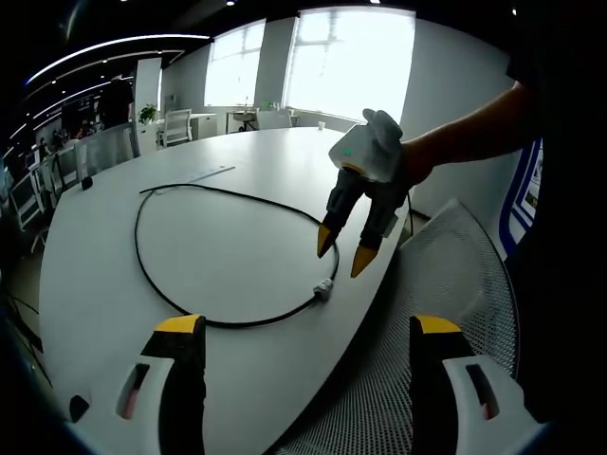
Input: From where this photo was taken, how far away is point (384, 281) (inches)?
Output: 13.3 inches.
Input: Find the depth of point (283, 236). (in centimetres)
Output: 38.5 centimetres.
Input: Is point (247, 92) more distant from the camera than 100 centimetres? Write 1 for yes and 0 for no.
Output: 1
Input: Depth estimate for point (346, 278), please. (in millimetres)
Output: 320 millimetres.
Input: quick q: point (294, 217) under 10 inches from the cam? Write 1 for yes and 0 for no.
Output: 0
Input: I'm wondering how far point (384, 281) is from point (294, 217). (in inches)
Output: 9.3 inches.
